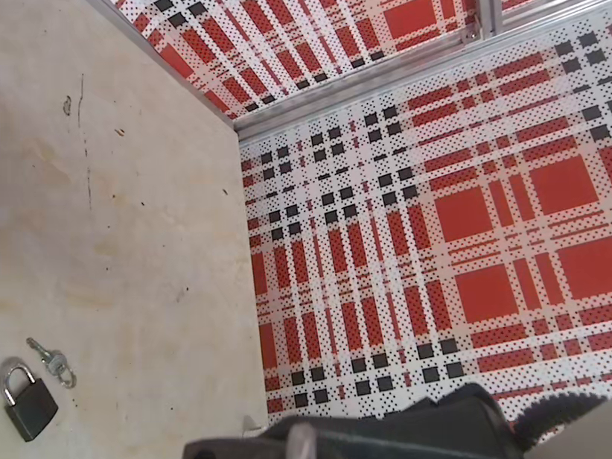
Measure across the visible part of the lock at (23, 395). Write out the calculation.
Physical size ≈ 5.4 cm
Opposite edges: (3, 363), (44, 427)
Apparent size = √((44 − 3)² + (427 − 363)²) = 76 px
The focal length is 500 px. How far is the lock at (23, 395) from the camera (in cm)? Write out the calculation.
Distance = focal length × physical size ÷ apparent size = 500 × 5.4 ÷ 76 = 35.5 cm
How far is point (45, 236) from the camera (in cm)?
43.8
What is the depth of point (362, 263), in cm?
79.6
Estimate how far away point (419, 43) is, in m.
0.825
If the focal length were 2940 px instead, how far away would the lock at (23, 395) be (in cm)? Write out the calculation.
Distance = focal length × physical size ÷ apparent size = 2940 × 5.4 ÷ 76 = 208.9 cm
